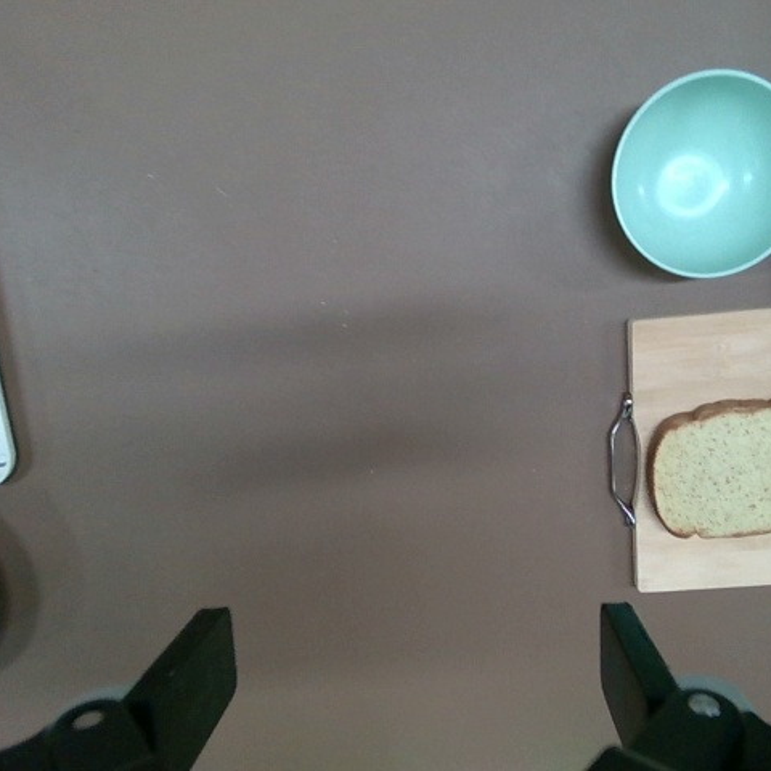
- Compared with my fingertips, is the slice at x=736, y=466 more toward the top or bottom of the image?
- The slice at x=736, y=466 is nearer the top of the image than the fingertips.
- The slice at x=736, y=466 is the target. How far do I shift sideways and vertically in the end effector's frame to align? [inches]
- It's 9.1 in to the right and 1.6 in down.
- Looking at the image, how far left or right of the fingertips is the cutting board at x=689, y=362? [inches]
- Something like 7.7 in to the right.
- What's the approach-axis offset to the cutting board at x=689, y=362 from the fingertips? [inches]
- I'd say 12.9 in.
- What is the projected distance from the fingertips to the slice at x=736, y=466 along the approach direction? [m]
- 0.321 m from the fingertips.
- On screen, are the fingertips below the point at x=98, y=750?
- No.
